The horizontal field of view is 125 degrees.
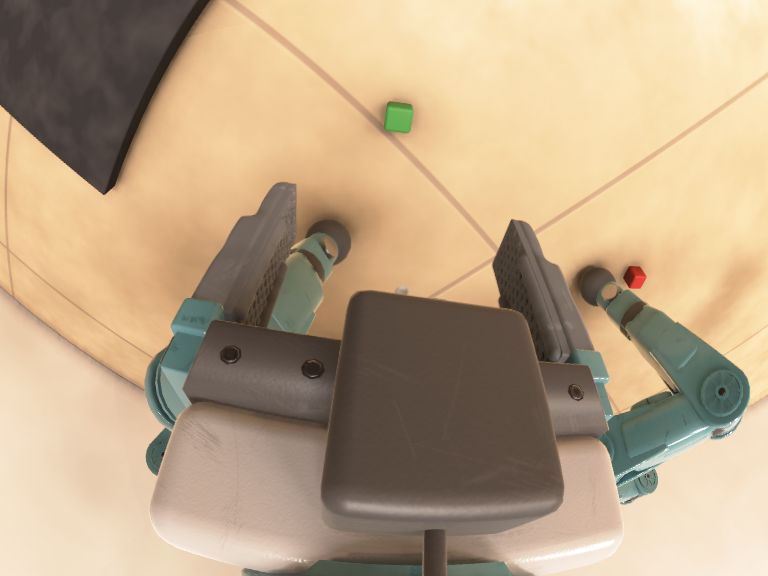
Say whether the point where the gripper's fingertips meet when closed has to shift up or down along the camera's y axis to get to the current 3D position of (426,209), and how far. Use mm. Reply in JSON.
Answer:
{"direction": "up", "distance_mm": 49}

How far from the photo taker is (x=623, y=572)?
774mm

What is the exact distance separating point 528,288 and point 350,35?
0.791 feet

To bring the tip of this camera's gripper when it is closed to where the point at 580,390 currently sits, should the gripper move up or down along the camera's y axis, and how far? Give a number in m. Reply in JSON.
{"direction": "down", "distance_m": 0.053}

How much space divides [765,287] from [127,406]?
4.428 feet

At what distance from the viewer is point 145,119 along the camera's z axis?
10.64 inches

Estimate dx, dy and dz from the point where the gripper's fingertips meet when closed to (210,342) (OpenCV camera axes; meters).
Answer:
(-0.045, 0.040, -0.087)

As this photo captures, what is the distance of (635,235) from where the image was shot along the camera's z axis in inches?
13.35

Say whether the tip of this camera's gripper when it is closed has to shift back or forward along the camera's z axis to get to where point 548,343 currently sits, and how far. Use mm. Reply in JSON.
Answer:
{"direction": "back", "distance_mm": 56}

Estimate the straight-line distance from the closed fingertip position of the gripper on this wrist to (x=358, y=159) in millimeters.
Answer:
178

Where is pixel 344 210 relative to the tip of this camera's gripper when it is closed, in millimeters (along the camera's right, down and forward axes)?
(-47, -49, 190)

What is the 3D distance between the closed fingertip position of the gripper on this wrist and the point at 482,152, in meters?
0.187

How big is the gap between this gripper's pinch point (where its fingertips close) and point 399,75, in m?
0.174

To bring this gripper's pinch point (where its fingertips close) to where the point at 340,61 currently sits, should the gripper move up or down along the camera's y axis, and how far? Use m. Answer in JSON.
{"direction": "up", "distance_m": 0.156}

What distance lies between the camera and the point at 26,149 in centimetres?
27.0

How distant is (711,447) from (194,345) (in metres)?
1.567

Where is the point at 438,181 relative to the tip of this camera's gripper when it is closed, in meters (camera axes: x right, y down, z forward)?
(0.043, -0.072, 0.163)

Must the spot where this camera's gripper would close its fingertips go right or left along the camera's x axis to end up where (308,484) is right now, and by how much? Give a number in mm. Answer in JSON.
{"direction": "left", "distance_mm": 20}

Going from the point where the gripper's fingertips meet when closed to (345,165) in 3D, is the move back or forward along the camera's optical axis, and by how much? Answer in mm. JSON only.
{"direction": "forward", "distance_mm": 156}

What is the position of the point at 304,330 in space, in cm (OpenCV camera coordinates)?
(-5.1, 2.7, 21.9)
